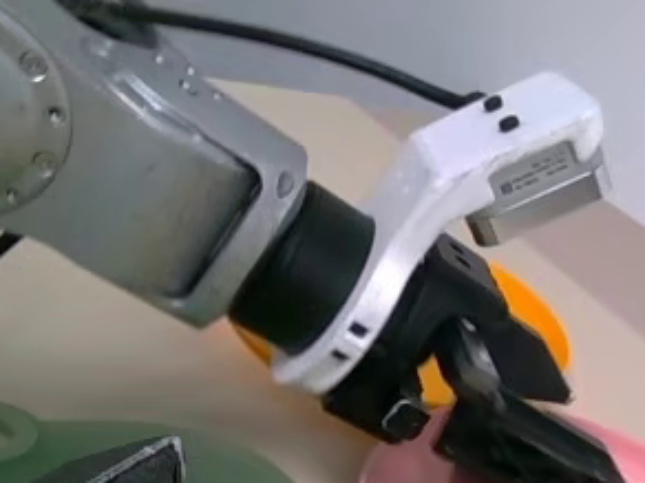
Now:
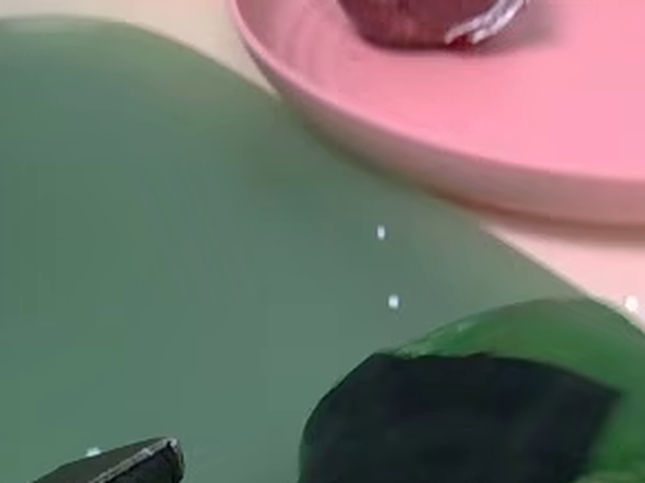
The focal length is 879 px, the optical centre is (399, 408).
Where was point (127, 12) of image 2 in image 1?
[266, 443]
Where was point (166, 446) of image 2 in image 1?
on the gripper
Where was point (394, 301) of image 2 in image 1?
out of view
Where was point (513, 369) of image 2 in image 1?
out of view
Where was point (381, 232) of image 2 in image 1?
out of view
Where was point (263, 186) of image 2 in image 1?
out of view
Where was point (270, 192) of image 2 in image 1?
out of view
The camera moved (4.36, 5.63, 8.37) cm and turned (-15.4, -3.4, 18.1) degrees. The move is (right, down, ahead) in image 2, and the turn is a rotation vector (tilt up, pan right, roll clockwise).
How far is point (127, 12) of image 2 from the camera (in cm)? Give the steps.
Same point in image 1: (266, 443)
Lens distortion: small
Corrected for the turn = (266, 443) rotated by (15.4, 3.4, -18.1) degrees = (296, 240)
Shift in y = 240 - 12 = 228 px
Pixels from centre = 240 - 408 = -168 px
Depth = (focal length · move down - pixels from centre · move ahead) / shift = (879 · 5.63 - (-168) · 8.37) / 228 = (4948.77 - (-1406.16)) / 228 = 6354.93 / 228 = 27.9 cm
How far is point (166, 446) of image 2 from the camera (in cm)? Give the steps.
Same point in image 1: it moves with the camera, so can't triangulate
Depth ≈ 9.8 cm
